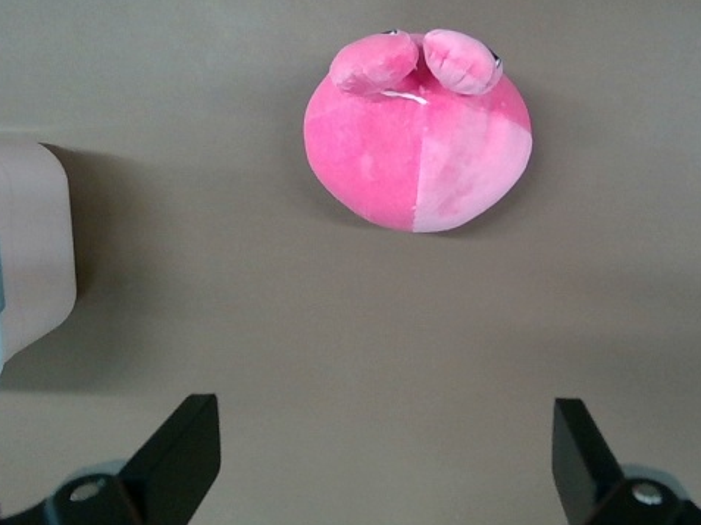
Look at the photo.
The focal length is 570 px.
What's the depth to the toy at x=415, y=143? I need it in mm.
Close to 409 mm.
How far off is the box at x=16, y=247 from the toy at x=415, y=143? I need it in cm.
Best guess: 31.8 cm.
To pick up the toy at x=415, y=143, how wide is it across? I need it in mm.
I'd put it at 181 mm.
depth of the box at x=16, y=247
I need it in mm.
Roughly 434 mm from the viewpoint.
